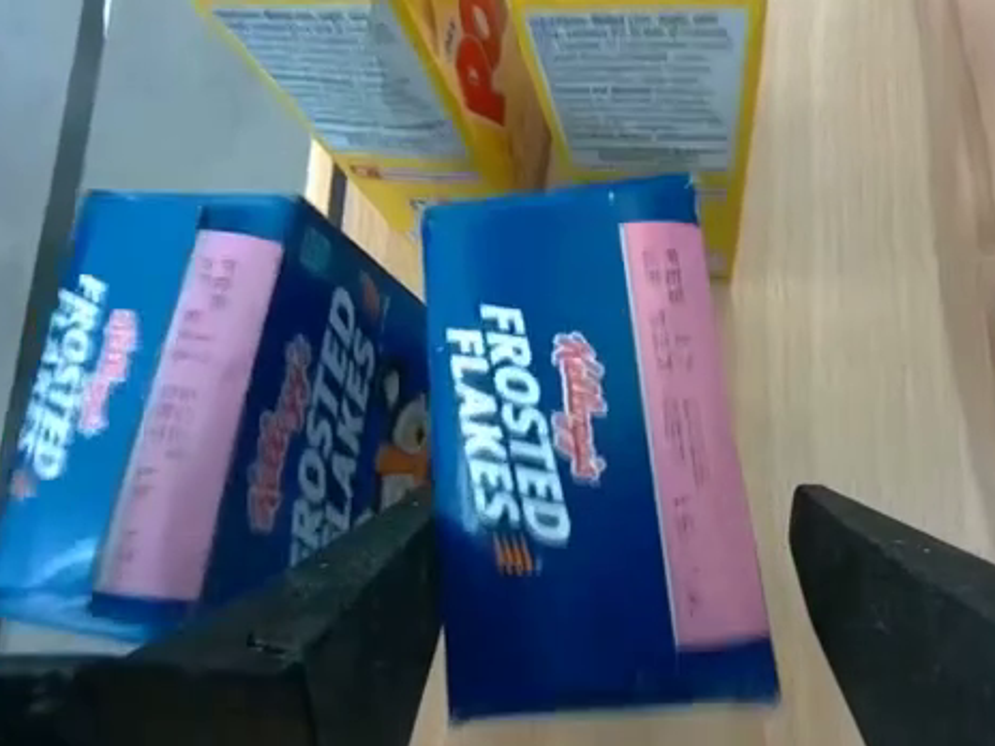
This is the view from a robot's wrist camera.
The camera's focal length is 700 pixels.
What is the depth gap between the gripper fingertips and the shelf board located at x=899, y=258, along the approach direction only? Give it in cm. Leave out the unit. 11.4
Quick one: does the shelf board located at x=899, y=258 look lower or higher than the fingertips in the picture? Higher
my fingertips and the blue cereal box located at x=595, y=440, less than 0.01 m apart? No
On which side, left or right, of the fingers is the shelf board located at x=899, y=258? right
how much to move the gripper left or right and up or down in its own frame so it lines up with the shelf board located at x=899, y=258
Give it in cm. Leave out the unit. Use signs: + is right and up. [9.2, 2.2]
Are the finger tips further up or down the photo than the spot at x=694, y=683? Up
